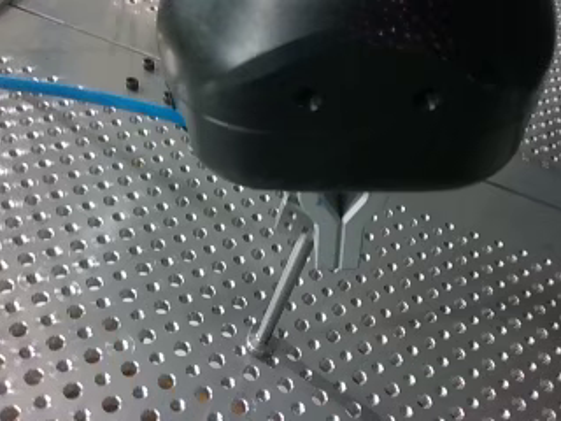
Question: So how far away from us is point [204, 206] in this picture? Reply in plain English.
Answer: The camera sees point [204, 206] at a depth of 36.1 centimetres.

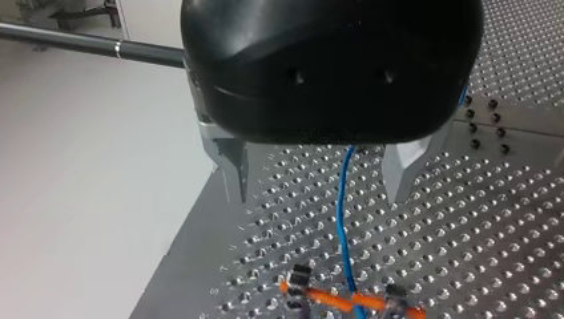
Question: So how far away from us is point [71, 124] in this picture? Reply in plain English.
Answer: The camera sees point [71, 124] at a depth of 165.0 centimetres.

